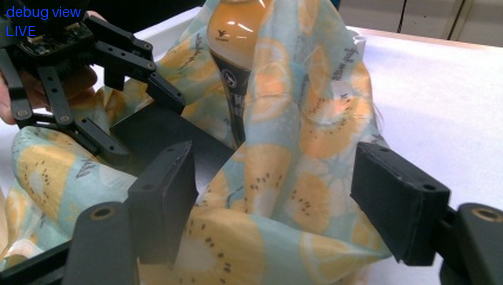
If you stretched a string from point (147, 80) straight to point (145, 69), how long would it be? 9 mm
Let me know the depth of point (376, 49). 380 mm
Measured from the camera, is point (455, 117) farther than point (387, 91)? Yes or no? no
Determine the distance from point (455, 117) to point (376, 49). 171 mm
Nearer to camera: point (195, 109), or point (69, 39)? point (69, 39)
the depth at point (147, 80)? 222 mm
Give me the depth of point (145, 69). 217 mm
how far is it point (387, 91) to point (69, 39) 318 mm
